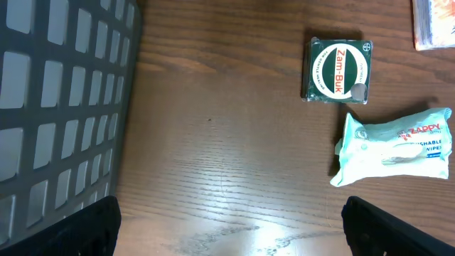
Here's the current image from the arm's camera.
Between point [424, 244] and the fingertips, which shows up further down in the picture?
Point [424, 244].
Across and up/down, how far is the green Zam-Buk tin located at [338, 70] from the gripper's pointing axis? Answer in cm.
right 11.0 and up 2.3
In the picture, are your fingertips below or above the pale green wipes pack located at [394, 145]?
Below.
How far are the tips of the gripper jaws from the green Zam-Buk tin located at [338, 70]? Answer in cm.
19.9
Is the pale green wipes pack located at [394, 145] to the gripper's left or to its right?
right
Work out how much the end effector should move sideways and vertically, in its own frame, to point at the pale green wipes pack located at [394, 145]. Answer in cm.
right 16.3 and down 4.1
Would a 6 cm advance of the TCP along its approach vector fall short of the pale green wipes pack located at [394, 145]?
Yes.
